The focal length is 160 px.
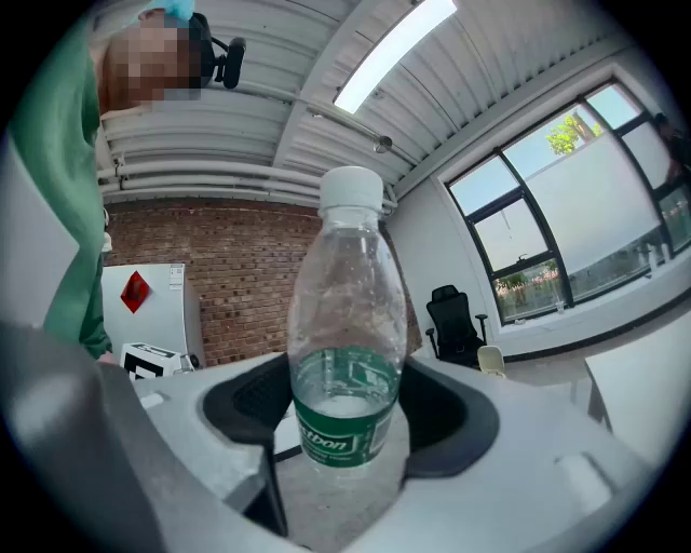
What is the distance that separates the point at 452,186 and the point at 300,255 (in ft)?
7.789

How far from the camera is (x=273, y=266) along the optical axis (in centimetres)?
147.5

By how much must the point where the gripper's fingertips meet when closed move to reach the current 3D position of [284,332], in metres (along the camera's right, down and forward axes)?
(-0.529, 0.443, 1.233)

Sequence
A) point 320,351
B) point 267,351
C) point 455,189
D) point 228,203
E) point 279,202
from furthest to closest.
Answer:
point 455,189
point 279,202
point 228,203
point 267,351
point 320,351

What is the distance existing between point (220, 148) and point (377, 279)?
2.128 m

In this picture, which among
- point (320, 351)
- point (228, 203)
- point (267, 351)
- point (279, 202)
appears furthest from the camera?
point (279, 202)

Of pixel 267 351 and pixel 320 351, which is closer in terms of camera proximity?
pixel 320 351

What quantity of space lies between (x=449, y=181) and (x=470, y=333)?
6.946 ft

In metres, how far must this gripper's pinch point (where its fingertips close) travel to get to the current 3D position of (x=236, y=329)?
1.408

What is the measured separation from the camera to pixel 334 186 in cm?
6.3

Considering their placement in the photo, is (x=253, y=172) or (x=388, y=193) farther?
(x=388, y=193)

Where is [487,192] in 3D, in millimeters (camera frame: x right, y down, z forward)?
(1885, -1103, 1612)

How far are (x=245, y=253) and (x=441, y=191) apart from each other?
2490 millimetres

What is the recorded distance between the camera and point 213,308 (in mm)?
1089

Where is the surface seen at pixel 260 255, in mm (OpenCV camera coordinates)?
(-805, -193, 1437)

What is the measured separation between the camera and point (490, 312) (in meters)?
1.508

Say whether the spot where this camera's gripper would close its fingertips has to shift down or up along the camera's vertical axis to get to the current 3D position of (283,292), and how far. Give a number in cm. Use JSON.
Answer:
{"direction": "down", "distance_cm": 10.0}

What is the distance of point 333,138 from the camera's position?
1.456m

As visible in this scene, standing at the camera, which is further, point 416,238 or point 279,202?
point 416,238

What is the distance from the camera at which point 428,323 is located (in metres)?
2.215

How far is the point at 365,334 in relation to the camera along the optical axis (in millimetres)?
61

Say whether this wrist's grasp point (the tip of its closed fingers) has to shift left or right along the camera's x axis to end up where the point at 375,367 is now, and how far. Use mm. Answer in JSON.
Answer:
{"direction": "right", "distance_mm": 19}

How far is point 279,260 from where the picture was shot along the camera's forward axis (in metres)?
1.521

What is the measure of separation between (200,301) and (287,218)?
1.206 meters

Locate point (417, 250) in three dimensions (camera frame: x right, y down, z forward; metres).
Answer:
(1.078, -0.386, 2.309)

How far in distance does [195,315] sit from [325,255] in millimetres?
1402

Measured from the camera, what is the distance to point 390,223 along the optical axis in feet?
8.801
